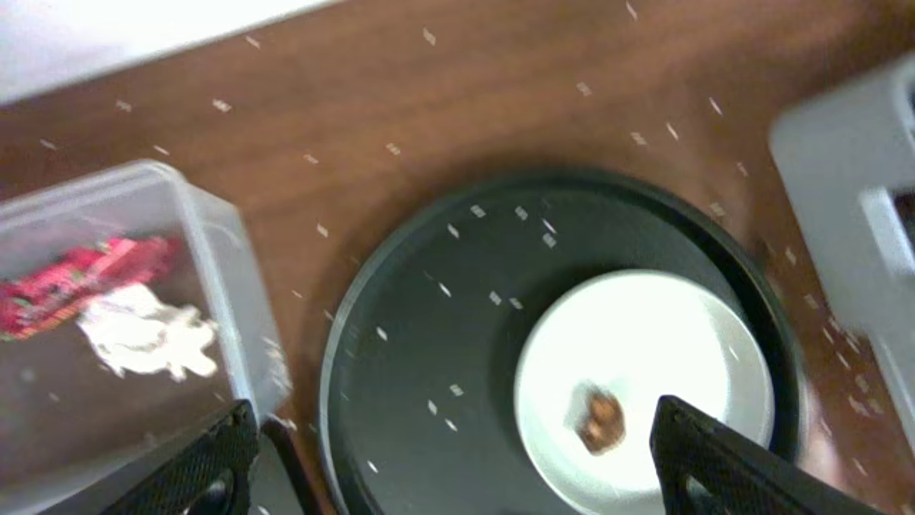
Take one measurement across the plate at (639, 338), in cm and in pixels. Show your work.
Real size ≈ 18.7 cm
Edges: (531, 457), (740, 320)
Size in pixels = √((740 − 531)² + (457 − 320)²) = 250 px
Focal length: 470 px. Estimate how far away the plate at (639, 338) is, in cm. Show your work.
Depth = focal length × real size / size in pixels = 470 × 18.7 / 250 = 35.2 cm
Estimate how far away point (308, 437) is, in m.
0.368
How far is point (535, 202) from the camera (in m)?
0.367
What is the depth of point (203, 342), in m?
0.351
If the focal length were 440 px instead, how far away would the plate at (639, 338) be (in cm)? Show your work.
Depth = focal length × real size / size in pixels = 440 × 18.7 / 250 = 32.9 cm
